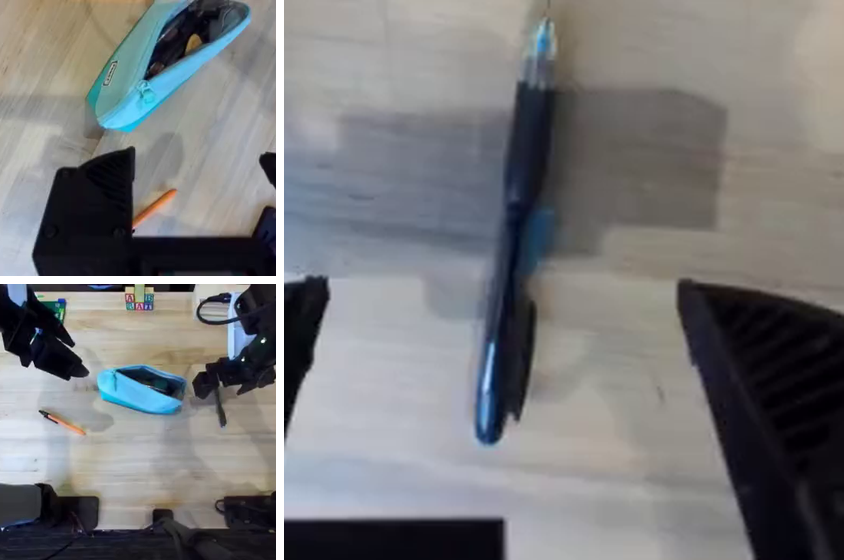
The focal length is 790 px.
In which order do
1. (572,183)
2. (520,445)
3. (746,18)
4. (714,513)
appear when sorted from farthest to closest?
1. (714,513)
2. (520,445)
3. (572,183)
4. (746,18)

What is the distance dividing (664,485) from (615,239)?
107mm

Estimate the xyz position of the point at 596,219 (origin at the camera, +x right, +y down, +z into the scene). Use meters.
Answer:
(0.009, -0.018, 0.236)

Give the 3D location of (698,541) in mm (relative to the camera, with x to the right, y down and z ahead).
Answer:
(51, 100, 314)

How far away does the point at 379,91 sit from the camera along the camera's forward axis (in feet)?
0.69

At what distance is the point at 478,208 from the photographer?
0.762ft

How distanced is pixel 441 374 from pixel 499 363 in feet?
0.08

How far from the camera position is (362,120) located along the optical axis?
0.706 feet

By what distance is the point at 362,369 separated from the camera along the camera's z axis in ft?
0.86

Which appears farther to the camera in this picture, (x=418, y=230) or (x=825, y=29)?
(x=418, y=230)

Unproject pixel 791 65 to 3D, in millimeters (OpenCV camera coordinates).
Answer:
(61, -58, 214)

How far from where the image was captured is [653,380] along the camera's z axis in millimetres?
270

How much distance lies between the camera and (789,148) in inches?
8.92

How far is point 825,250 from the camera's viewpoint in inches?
9.65

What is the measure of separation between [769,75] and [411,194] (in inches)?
4.16

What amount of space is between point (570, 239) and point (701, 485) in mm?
115

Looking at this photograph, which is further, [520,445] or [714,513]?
[714,513]

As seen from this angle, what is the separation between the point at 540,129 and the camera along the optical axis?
21.0cm

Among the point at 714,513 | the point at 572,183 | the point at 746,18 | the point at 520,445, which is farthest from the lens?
the point at 714,513

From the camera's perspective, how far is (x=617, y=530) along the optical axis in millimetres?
309

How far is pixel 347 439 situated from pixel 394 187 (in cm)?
10.2

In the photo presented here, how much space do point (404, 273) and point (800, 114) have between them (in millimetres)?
125

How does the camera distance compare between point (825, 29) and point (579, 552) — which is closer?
point (825, 29)
